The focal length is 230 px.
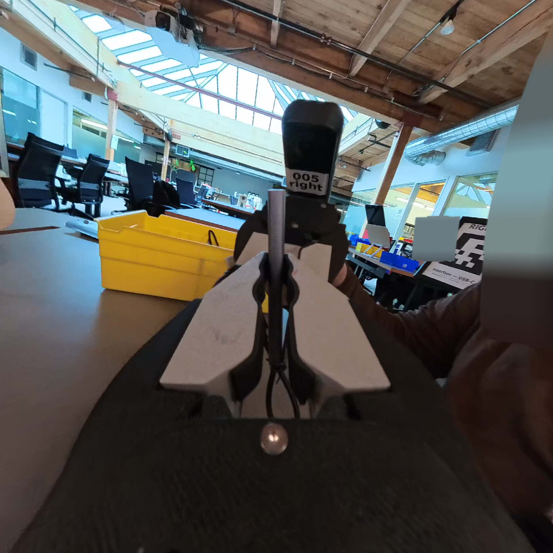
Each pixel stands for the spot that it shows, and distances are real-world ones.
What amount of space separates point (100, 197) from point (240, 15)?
10.733 ft

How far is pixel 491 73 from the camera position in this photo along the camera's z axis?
118.24 inches

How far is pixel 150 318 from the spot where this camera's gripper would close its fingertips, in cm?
24.0

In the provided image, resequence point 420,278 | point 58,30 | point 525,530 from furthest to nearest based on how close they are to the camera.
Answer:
point 58,30 > point 420,278 > point 525,530

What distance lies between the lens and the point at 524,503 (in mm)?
204

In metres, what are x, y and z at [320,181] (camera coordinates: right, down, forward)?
(0.039, -0.086, 0.210)

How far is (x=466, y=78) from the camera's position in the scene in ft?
9.699

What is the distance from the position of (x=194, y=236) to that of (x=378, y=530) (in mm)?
547

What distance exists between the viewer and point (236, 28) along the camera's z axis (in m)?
3.346

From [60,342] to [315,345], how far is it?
0.913 feet

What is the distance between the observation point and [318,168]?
0.197 metres

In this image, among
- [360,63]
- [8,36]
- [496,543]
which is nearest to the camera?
[496,543]

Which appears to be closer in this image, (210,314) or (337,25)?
(210,314)

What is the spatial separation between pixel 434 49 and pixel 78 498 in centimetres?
466.8

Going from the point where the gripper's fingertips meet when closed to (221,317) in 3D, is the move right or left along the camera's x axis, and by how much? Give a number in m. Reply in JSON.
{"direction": "left", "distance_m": 0.020}

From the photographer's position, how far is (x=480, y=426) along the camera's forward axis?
262mm

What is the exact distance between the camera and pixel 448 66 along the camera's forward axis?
3.164 meters

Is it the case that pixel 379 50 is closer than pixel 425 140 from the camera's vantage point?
Yes

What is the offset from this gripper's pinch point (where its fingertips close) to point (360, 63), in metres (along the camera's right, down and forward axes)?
(1.175, -2.975, 3.104)

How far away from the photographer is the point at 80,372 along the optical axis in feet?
0.668

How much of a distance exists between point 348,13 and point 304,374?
433.9 centimetres

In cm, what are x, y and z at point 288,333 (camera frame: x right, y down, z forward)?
(0.4, 2.0, 8.1)

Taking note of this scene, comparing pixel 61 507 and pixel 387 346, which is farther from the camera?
pixel 387 346

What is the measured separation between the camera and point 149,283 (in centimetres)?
35.3

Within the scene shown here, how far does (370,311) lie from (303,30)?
401.6 cm

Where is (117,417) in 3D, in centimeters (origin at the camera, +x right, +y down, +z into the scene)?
(-3.9, 3.5, 5.7)

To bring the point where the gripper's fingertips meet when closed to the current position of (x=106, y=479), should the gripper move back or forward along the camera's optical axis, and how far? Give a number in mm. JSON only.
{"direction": "back", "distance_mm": 108}
